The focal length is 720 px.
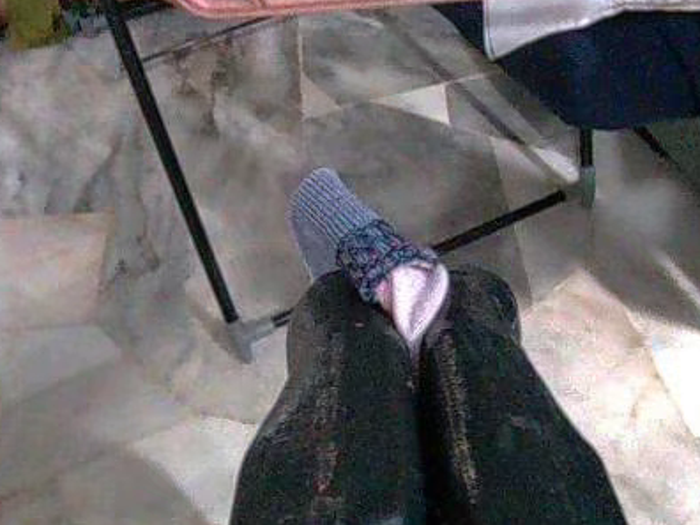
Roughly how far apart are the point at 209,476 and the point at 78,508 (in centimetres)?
13.6

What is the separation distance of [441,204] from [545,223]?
13.5cm

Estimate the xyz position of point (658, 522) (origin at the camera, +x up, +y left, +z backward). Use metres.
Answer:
(-0.258, -0.306, -0.710)

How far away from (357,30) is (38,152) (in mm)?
526

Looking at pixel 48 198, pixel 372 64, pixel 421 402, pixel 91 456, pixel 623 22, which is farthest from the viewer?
pixel 372 64

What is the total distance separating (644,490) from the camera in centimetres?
72.7

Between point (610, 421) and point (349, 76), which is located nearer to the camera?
point (610, 421)

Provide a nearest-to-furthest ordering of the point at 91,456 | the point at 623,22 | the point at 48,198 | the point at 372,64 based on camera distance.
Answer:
the point at 623,22, the point at 91,456, the point at 48,198, the point at 372,64

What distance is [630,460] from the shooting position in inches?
29.32

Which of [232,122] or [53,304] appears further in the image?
[232,122]

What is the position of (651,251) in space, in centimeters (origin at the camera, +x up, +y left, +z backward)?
(1.3, -37.8, -90.1)

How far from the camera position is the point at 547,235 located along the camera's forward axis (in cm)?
90.9

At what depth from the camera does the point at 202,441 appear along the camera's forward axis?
773 millimetres

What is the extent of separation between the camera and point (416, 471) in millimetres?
62

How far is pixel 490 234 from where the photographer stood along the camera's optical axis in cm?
90.6

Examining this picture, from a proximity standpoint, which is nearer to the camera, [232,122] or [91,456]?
[91,456]

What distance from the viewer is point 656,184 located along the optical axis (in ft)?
3.172

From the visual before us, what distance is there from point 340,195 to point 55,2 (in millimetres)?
1145

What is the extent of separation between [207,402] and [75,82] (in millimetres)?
580

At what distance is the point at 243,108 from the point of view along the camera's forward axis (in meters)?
1.053

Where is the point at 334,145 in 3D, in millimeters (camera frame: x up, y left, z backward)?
(162, 21, -1006)

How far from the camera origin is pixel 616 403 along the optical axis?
781mm

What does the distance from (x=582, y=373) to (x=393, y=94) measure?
500mm
